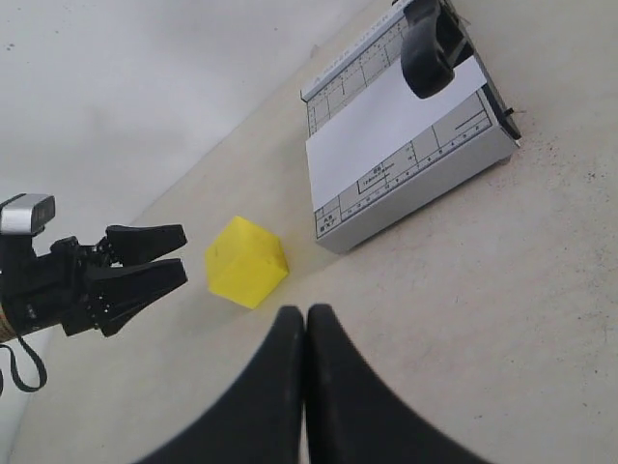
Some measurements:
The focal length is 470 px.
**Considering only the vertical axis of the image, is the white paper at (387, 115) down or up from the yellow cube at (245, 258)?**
up

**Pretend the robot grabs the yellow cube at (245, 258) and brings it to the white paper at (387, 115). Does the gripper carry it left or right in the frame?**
right

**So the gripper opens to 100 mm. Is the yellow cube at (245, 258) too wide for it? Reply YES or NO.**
NO

